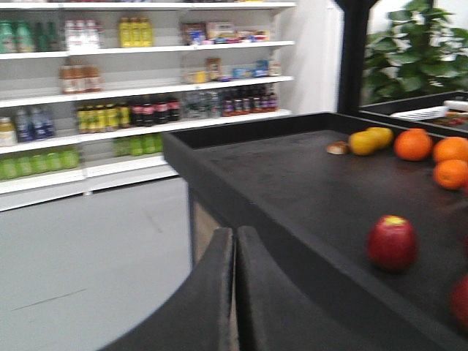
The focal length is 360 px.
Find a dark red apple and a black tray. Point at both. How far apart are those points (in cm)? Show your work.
Dark red apple: at (392, 243), depth ≈ 54.3 cm
Black tray: at (267, 175), depth ≈ 99.7 cm
Difference in the image plane ≈ 16.6 cm
Depth difference = 99.7 - 54.3 = 45.4 cm
Distance = √(difference in the image plane² + depth difference²) = √(16.6² + 45.4²) = 48.3 cm
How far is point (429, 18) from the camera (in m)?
2.59
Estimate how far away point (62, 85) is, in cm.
260.3
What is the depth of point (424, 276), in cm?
55.9
